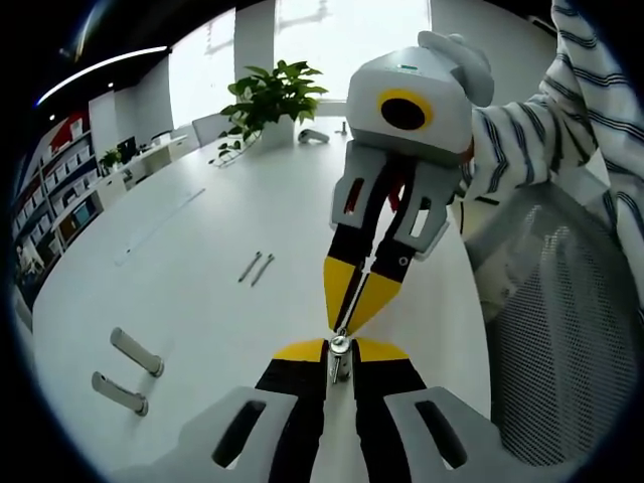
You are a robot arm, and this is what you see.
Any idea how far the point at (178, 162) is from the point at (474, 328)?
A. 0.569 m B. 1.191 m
B.
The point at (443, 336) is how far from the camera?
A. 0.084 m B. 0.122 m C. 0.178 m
C.
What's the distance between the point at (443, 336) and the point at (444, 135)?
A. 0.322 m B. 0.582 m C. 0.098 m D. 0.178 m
D.
